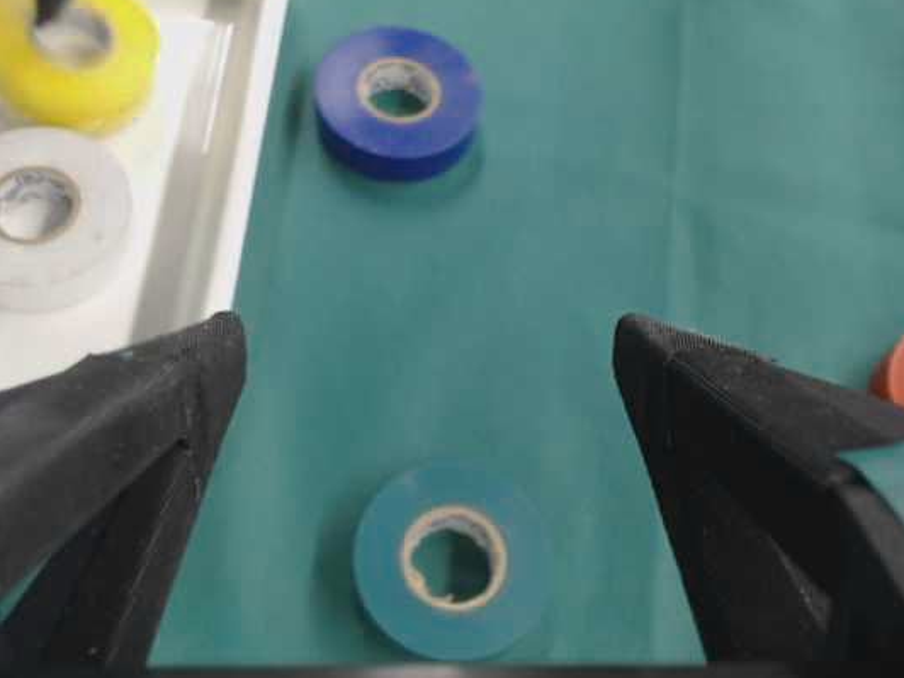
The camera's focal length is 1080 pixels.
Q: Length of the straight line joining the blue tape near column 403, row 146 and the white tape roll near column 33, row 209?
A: My estimate is 16 cm.
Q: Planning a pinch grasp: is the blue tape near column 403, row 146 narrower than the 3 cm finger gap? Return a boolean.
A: false
